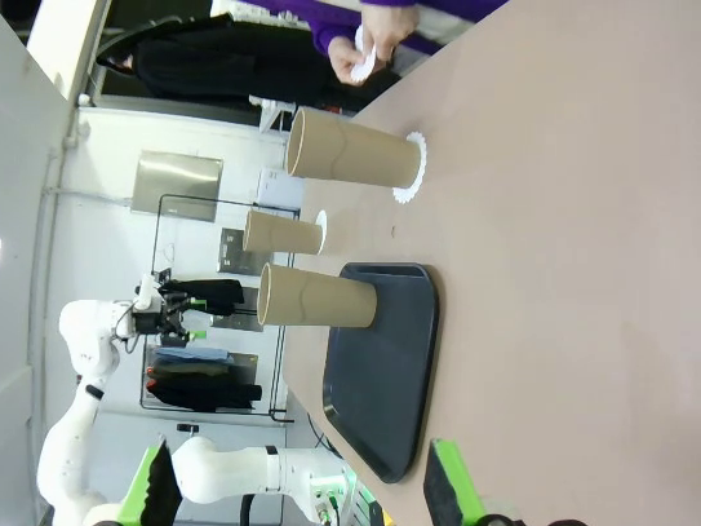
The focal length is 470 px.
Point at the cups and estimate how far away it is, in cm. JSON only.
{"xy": [353, 147], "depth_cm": 52.8}
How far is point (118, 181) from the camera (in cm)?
393.7
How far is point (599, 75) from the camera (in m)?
0.26
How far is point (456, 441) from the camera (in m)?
0.43
